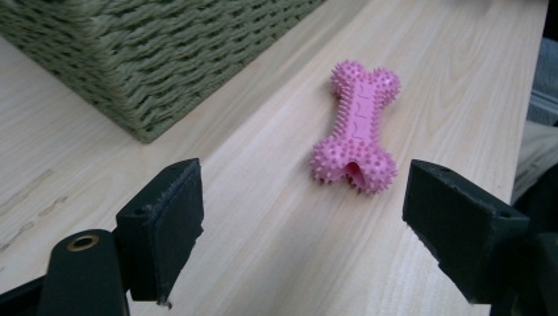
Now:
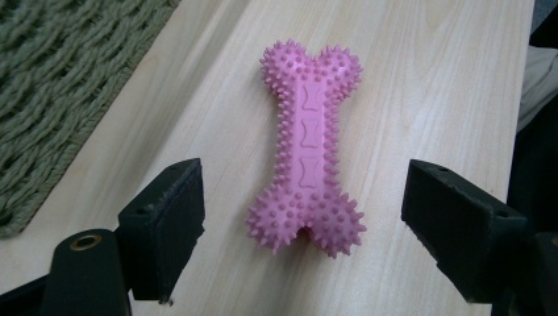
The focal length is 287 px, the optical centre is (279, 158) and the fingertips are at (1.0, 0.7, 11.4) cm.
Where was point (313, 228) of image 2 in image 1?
[359, 162]
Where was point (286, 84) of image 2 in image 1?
[348, 83]
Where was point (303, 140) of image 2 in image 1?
[357, 112]
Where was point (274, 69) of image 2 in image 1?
[341, 73]
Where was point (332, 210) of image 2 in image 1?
[374, 152]
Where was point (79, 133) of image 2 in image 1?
[204, 91]
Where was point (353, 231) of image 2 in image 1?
[388, 168]
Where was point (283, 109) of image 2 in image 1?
[344, 96]
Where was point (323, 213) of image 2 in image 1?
[367, 153]
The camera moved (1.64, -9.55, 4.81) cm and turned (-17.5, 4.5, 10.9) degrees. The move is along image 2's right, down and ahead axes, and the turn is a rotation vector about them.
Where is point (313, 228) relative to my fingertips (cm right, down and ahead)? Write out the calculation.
Same point in image 1: (359, 162)
Lens distortion: small
Without the rotation = (359, 162) rotated by (17.5, -4.5, -10.9) degrees = (329, 59)
Parallax in y = 59 - 228 = -169 px
Pixels from centre = 59 - 158 = -99 px
Depth = (focal length * move down - pixels from centre * move ahead) / parallax = (287 * (-9.55) - (-99) * 4.81) / (-169) = (-2740.85 - (-476.19)) / (-169) = -2264.66 / (-169) = 13.4 cm
Right of the camera = (x - centre x) * depth / focal length = (313 - 279) * 13.4 / 287 = 1.6 cm
Down from the camera = (y - centre y) * depth / focal length = (228 - 158) * 13.4 / 287 = 3.3 cm
From the fingertips = (right, down, depth) - fingertips = (1.6, 3.3, 13.4) - (1.0, 0.7, 11.4) = (0.6, 2.6, 2.0) cm
Is that point where the fingertips would close? no
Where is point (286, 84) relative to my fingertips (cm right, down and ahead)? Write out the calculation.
Same point in image 1: (348, 83)
Lens distortion: small
Without the rotation = (348, 83) rotated by (17.5, -4.5, -10.9) degrees = (306, -32)
Parallax in y = -32 - 84 = -116 px
Pixels from centre = -32 - 158 = -190 px
Depth = (focal length * move down - pixels from centre * move ahead) / parallax = (287 * (-9.55) - (-190) * 4.81) / (-116) = (-2740.85 - (-913.9)) / (-116) = -1826.95 / (-116) = 15.7 cm
Right of the camera = (x - centre x) * depth / focal length = (286 - 279) * 15.7 / 287 = 0.4 cm
Down from the camera = (y - centre y) * depth / focal length = (84 - 158) * 15.7 / 287 = -4.0 cm
From the fingertips = (right, down, depth) - fingertips = (0.4, -4.0, 15.7) - (1.0, 0.7, 11.4) = (-0.6, -4.7, 4.3) cm
Is that point where the fingertips would close? no
